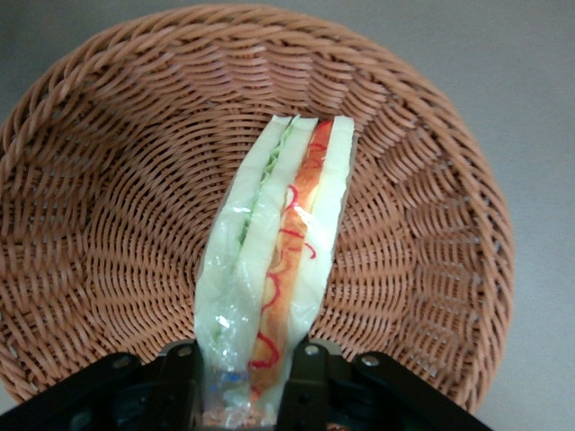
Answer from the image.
Is the spot at pixel (45, 413) nearer to the point the photo was taken from than the spot at pixel (440, 131)? Write 1 for yes and 0 for no.
Answer:
1
Is the spot at pixel (206, 72) nearer to the point the photo was taken from than the spot at pixel (215, 311)? Write 1 for yes and 0 for no.
Answer:
0
How far is the spot at pixel (356, 77) from me, looking through this camera? I need it in metres. A rough figure will do.
Answer:
0.17 metres
depth from camera for the spot at pixel (481, 309)
I need it in metres. A rough figure will do.
Answer:
0.18 metres
Not the pixel distance, the real one: how far is the spot at pixel (215, 311) from the spot at pixel (440, 131)? I need it in metres. A rough figure will do.
Answer:
0.13 metres
